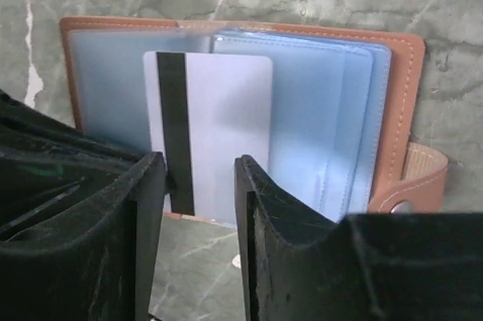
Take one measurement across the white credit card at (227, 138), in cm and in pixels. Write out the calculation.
Physical size ≈ 5.5 cm
Edges: (151, 136), (269, 140)
Size in the image = √((269 - 151)² + (140 - 136)²) = 118 px
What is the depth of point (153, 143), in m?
0.187
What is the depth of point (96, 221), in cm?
8.2
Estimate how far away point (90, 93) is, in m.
0.186
